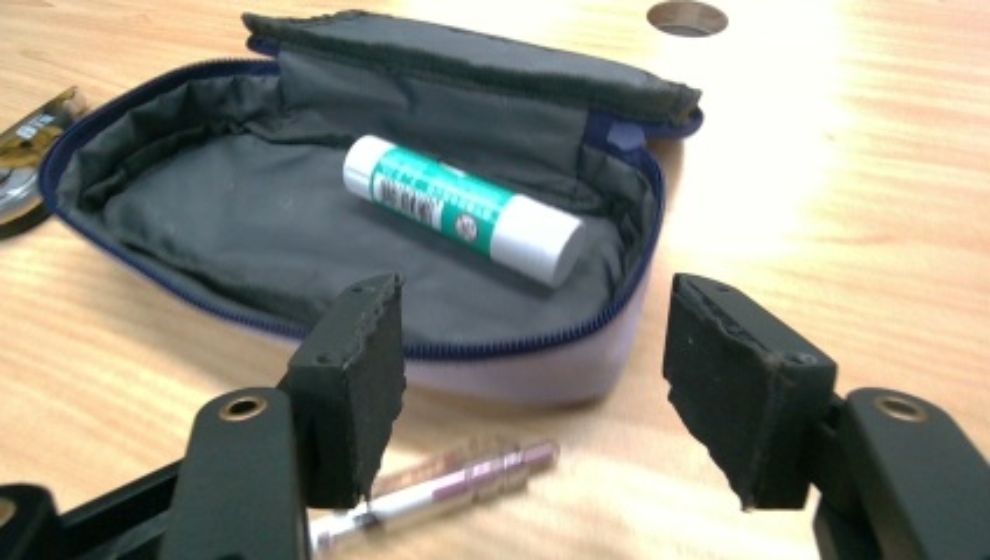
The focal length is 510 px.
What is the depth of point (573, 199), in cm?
21.5
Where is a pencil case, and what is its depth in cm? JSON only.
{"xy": [232, 220], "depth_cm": 20.8}
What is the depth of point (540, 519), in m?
0.145
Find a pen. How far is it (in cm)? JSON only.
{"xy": [451, 479], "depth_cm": 15.1}
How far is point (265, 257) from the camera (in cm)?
19.4
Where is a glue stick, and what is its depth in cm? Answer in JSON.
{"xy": [468, 211], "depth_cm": 18.3}
